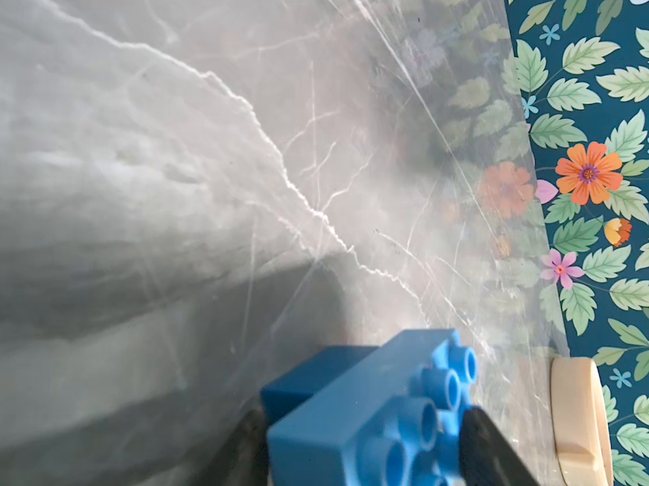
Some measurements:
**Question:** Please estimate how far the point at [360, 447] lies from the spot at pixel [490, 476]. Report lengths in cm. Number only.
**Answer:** 2.8

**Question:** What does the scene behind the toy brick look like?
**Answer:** A shiny grey, scratched or creased surface

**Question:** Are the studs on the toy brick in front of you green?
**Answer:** No, the studs on the toy brick are blue.

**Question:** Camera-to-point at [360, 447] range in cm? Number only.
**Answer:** 6.9

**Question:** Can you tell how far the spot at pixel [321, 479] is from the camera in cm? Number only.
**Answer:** 6.8

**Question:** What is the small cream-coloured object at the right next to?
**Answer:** The floral-patterned material

